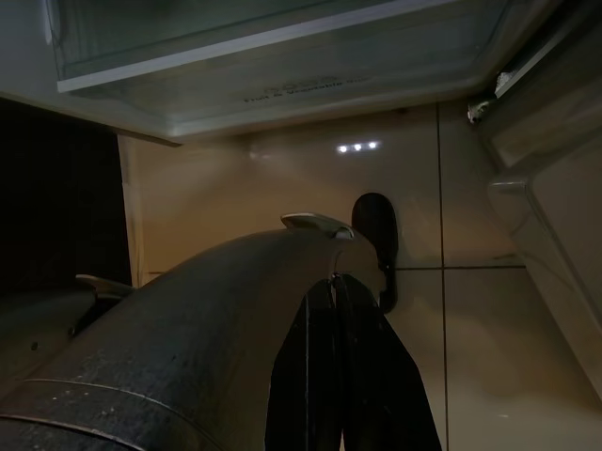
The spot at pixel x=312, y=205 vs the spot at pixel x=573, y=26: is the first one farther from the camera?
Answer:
Yes
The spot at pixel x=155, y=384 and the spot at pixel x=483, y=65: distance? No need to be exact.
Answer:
512 mm
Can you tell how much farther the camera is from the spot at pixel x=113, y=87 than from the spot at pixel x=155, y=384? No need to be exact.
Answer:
337 mm
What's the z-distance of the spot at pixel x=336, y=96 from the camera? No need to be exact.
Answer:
546 mm
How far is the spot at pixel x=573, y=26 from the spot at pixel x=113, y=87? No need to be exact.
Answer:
456 mm
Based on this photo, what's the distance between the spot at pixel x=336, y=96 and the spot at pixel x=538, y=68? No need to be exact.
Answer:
271 mm
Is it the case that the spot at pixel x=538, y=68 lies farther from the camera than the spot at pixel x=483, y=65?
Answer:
No
